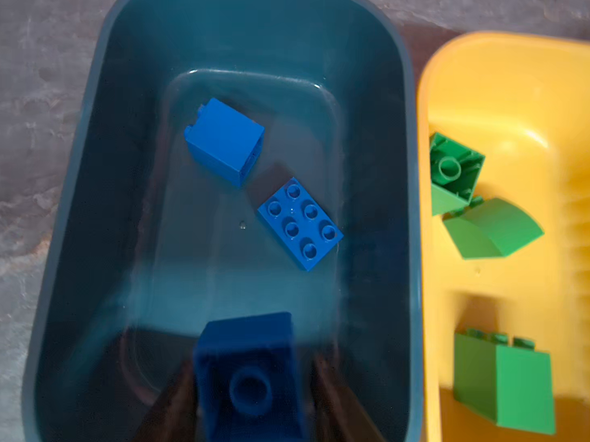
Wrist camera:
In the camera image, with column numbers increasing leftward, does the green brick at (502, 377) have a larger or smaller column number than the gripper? smaller
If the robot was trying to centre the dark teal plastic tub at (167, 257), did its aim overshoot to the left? no
